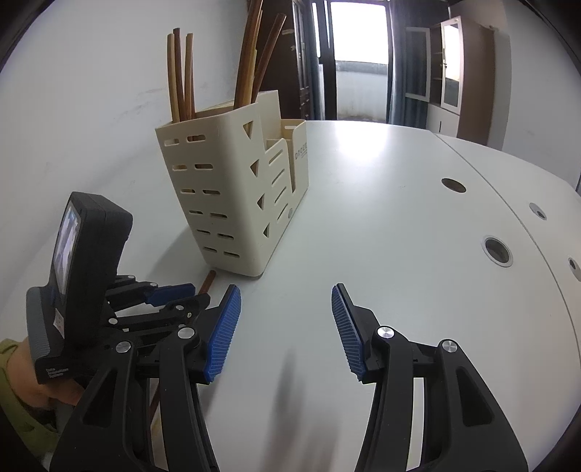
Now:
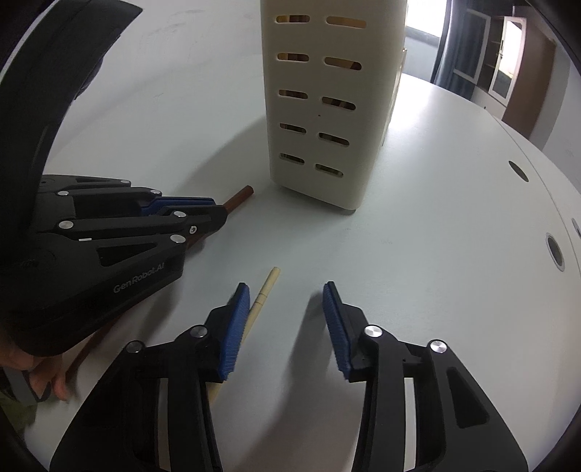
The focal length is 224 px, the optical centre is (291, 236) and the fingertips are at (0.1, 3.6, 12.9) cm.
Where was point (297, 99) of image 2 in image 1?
[198, 214]
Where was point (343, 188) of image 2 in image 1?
[244, 263]
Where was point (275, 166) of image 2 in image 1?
[204, 254]
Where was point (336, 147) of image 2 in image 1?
[228, 240]
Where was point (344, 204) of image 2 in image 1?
[250, 273]
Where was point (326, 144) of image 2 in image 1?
[223, 239]
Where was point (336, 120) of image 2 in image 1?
[222, 225]
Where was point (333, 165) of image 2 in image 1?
[232, 251]
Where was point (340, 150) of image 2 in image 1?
[231, 242]
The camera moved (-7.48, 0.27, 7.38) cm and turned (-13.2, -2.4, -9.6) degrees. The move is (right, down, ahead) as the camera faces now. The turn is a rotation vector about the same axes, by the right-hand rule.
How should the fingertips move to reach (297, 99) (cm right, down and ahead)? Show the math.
In image 1: (198, 214)
Lens distortion: too large to triangulate
Depth ≈ 11.6 cm
Right of the camera ≈ 0.4 cm
Down from the camera ≈ -8.3 cm
Offset = (right, down, depth) - fingertips = (0.4, -8.3, 11.6) - (0.1, 3.6, 12.9) = (0.3, -11.9, -1.3) cm
Between the fingers? no
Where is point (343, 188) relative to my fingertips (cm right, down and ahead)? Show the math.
In image 1: (244, 263)
Lens distortion: small
Without the rotation = (244, 263) rotated by (13.2, 2.4, 9.6) degrees = (254, 204)
Shift in x = 254 - 343 = -89 px
Pixels from centre = 254 - 291 = -37 px
Depth = (focal length * move right - pixels from centre * move ahead) / shift = (224 * (-7.48) - (-37) * 7.38) / (-89) = (-1675.52 - (-273.06)) / (-89) = -1402.46 / (-89) = 15.8 cm
Right of the camera ≈ 3.8 cm
Down from the camera ≈ -3.5 cm
Offset = (right, down, depth) - fingertips = (3.8, -3.5, 15.8) - (0.1, 3.6, 12.9) = (3.7, -7.1, 2.9) cm
Between the fingers? no
